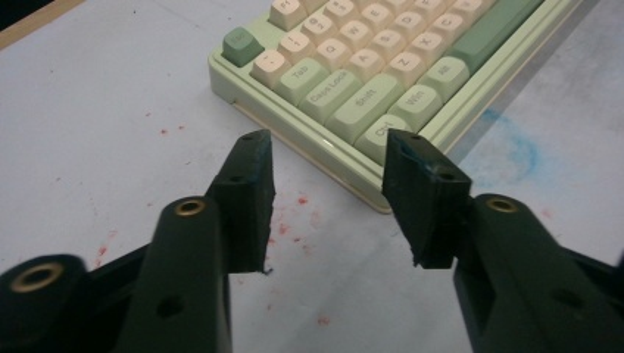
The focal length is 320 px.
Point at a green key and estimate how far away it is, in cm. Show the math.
Pixel: (243, 47)
Edge pixels: (227, 59), (251, 36)
Span in the image = √((251 - 227)² + (59 - 36)²) = 33 px
True span ≈ 1.9 cm
Depth = focal length × true span / span in the image = 320 × 1.9 / 33 = 18.4 cm
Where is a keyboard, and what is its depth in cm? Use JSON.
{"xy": [340, 69], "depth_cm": 16.6}
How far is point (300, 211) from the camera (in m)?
0.162
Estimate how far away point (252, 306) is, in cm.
14.2
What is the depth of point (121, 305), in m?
0.066
